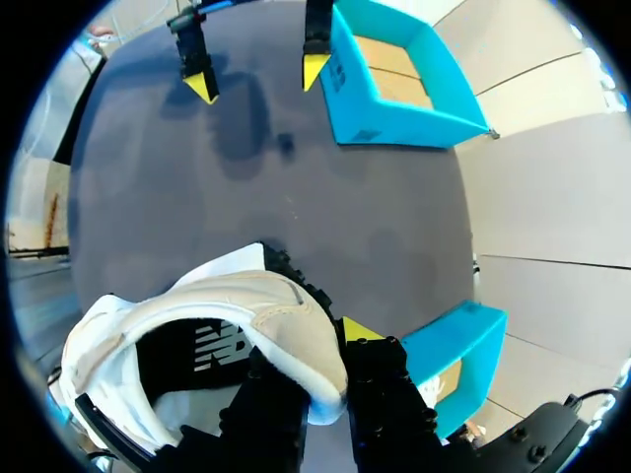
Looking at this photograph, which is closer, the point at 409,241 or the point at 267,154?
the point at 267,154

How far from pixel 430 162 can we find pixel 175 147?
1.687ft

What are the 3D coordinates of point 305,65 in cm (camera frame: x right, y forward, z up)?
(-1.9, 11.8, 13.9)

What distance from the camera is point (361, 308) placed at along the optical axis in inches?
14.31

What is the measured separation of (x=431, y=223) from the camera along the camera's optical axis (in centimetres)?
40.8

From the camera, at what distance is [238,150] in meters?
0.291

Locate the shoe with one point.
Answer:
[197,334]

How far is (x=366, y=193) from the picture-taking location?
1.177 feet

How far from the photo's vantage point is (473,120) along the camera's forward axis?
31.0 centimetres

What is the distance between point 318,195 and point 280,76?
0.861ft

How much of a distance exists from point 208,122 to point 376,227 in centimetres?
35.7

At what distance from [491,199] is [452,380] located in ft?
4.055

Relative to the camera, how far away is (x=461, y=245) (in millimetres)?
444

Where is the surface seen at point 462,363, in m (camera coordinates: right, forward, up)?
(0.417, 0.466, -0.376)

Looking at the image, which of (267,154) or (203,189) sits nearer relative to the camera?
(203,189)

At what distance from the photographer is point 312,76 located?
13.0 centimetres

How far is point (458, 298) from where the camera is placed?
0.449 metres

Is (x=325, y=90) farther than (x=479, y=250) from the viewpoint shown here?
No
